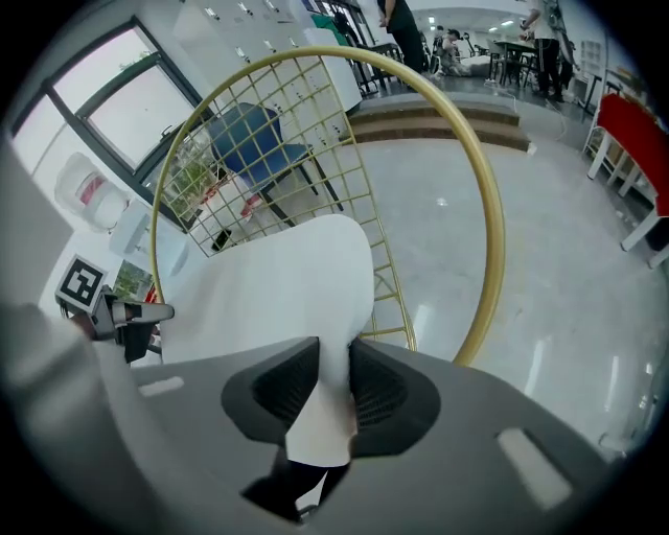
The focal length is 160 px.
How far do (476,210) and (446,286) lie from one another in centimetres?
46.2

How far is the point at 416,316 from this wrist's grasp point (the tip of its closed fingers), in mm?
567

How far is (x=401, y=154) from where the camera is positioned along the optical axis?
1.059 m

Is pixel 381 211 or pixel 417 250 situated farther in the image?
pixel 381 211

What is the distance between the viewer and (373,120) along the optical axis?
1.382 m

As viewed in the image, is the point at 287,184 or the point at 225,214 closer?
the point at 225,214

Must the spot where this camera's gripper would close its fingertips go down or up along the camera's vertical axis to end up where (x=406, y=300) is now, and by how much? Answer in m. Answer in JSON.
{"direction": "down", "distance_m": 0.100}

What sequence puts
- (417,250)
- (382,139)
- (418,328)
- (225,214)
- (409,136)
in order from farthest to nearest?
(382,139) → (409,136) → (225,214) → (417,250) → (418,328)

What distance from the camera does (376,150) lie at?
47.61 inches

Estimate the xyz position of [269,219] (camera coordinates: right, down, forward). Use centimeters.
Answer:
(-55.8, -36.2, 126.8)

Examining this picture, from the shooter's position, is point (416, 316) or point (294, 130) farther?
point (294, 130)

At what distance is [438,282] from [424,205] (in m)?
0.442

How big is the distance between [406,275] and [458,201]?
20.81 inches

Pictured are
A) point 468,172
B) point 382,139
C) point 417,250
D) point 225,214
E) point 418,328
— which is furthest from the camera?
point 382,139

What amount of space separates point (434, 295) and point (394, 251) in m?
0.265

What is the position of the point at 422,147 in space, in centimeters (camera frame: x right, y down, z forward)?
(71.6, -92.9, 101.4)

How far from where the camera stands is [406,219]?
0.765 meters

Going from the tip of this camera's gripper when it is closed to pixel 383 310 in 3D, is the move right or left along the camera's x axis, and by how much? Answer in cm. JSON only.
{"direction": "right", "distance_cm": 20.3}

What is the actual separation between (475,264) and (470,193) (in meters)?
0.451

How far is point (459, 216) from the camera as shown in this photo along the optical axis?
25.52 inches

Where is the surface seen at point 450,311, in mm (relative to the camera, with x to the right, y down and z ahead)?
(434, 187, 501)

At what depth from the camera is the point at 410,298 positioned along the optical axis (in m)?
0.588

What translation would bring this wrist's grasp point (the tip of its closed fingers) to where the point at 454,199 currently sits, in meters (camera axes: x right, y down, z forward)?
(0.657, -0.397, 0.596)

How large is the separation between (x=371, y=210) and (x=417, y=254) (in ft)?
1.265

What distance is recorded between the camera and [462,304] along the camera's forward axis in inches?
19.35

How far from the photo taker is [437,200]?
743mm

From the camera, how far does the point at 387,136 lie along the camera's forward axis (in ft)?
4.035
